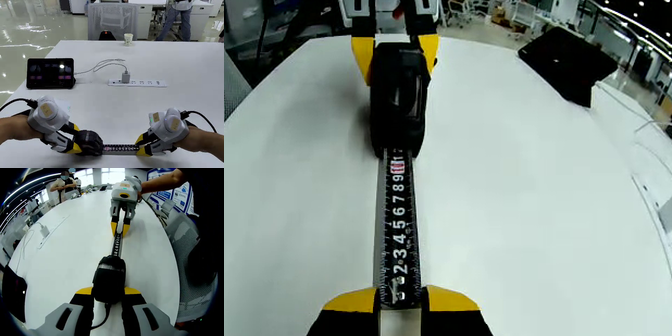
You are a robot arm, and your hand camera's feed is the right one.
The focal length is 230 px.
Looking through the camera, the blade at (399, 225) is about 14 cm away.
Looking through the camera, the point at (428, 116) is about 25 cm away.
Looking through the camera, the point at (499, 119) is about 28 cm away.
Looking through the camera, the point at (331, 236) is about 14 cm away.
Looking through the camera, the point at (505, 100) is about 32 cm away.
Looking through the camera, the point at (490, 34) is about 358 cm away.
